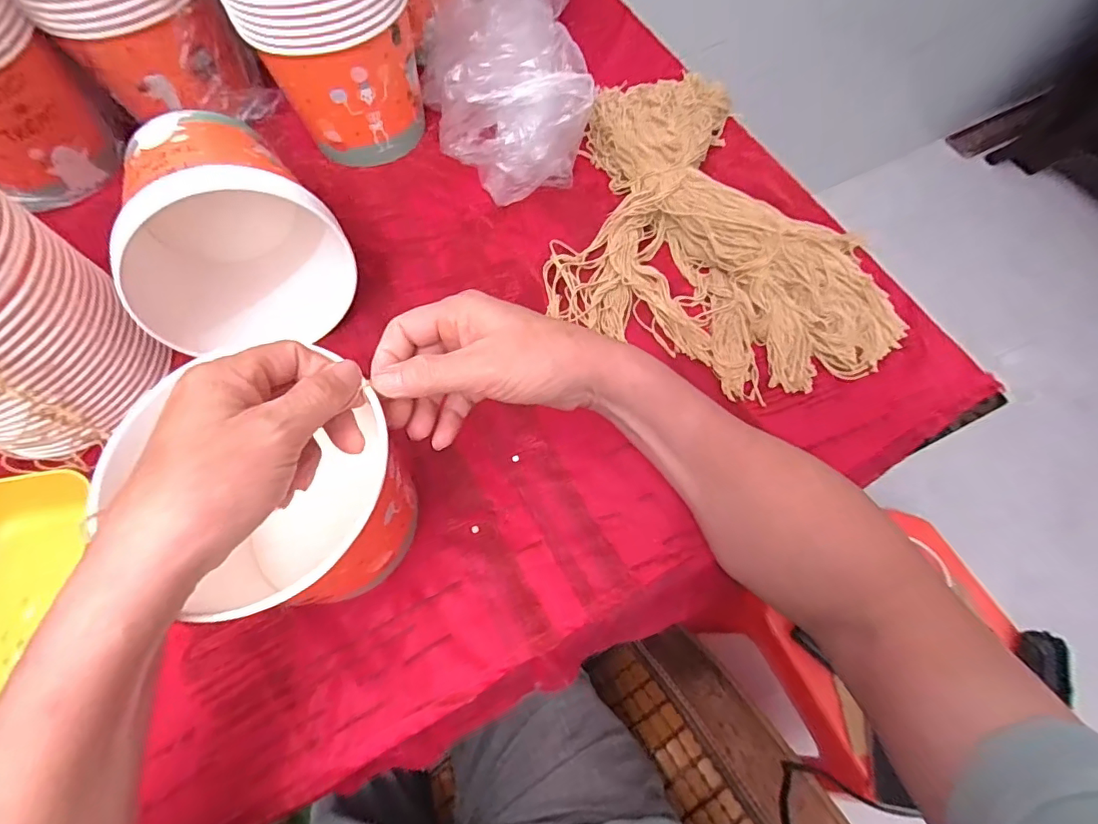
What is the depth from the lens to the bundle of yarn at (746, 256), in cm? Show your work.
Edges: (584, 155), (892, 303)
Actual size across the line of sight ≈ 33.6 cm
Size in the image = √((892 − 584)² + (303 − 155)²) = 342 px
Focal length ≈ 510 px
Depth = focal length × actual size / size in the image = 510 × 33.6 / 342 = 50.1 cm
